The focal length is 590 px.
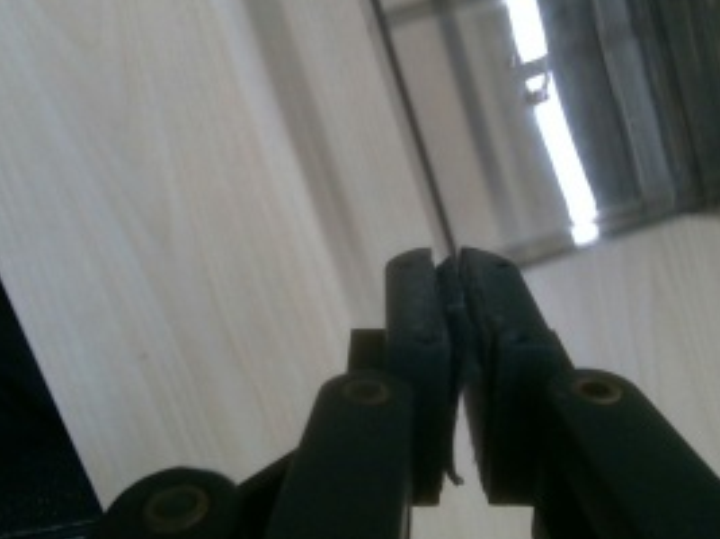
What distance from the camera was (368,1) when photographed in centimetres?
22.6

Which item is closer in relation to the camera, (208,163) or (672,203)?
(208,163)

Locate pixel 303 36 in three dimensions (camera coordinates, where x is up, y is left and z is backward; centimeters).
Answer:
(9.0, 2.2, -22.6)

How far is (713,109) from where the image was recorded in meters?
0.25

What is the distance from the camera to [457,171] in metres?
0.24

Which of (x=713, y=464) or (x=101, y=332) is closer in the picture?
(x=101, y=332)

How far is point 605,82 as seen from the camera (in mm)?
240

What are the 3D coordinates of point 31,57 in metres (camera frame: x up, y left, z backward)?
(0.078, 0.120, -0.218)

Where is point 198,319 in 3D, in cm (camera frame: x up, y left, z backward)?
(-2.0, 6.5, -24.0)

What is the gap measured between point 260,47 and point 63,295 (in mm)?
123

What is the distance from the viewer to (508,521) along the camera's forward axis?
0.882ft

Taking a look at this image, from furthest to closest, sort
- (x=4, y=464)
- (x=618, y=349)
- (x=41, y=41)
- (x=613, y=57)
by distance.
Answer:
(x=4, y=464) → (x=618, y=349) → (x=613, y=57) → (x=41, y=41)

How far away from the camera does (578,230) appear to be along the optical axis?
24.9 centimetres

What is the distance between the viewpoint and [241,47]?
22.4 centimetres

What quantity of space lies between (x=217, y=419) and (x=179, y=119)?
0.12m

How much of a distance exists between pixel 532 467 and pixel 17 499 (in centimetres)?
33.8

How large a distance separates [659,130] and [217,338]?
20.7 centimetres

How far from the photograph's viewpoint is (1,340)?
307 millimetres

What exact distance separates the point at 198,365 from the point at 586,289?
6.64 inches

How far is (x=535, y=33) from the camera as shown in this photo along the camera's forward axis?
0.767 feet

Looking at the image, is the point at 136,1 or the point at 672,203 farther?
the point at 672,203

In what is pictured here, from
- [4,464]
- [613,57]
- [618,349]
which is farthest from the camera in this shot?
[4,464]
